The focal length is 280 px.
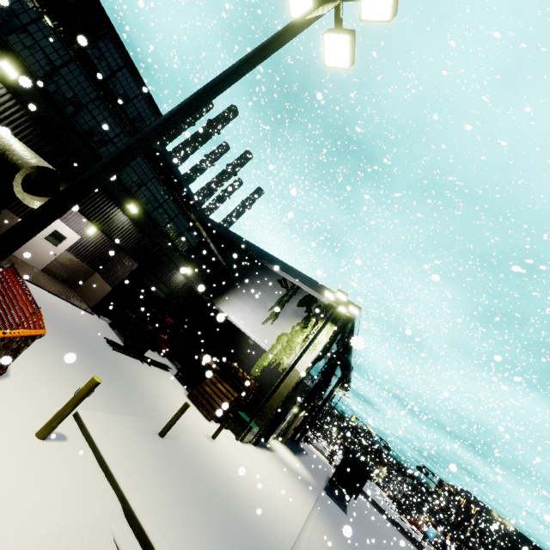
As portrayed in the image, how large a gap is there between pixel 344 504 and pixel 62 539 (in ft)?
88.6

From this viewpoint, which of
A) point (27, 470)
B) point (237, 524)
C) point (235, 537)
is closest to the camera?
point (27, 470)

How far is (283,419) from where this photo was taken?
19766 mm

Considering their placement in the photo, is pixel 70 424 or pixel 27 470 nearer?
pixel 27 470

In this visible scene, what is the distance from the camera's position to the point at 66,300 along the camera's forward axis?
13.1 m

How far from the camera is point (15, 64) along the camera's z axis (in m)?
8.81

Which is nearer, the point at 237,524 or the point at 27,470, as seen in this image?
the point at 27,470

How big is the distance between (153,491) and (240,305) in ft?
50.7

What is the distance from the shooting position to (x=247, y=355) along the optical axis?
2330 cm

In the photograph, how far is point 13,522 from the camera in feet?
11.9

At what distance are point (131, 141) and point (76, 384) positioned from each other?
23.3 ft

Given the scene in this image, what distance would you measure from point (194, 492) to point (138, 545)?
2.56 m

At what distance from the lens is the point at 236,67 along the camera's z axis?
14.8 feet

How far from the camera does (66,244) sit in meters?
14.3

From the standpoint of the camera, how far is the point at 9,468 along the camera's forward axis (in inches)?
166

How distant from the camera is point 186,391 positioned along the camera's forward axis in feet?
52.1

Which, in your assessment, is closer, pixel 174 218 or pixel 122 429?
pixel 122 429

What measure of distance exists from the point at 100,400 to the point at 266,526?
6.49 meters

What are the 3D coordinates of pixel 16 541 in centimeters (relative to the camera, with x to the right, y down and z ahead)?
(-329, 340, 351)

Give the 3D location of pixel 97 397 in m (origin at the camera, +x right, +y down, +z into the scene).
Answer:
(-5.12, 3.53, 7.93)

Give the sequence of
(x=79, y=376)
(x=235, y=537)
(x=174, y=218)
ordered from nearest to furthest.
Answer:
(x=235, y=537) → (x=79, y=376) → (x=174, y=218)

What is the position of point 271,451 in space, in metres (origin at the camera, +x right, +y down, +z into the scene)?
(-0.26, 11.80, 18.38)

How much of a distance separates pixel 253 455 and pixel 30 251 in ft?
49.6
